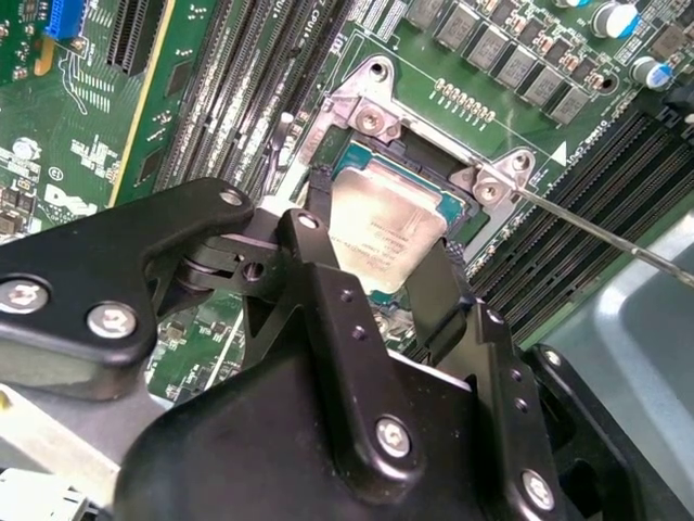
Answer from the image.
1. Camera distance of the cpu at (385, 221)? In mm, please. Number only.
146
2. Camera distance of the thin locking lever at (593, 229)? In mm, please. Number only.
110
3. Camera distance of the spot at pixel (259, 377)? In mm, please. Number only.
68
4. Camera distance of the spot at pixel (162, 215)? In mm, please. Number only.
88
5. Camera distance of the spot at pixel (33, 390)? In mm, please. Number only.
59
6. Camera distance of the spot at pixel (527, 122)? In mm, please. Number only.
135
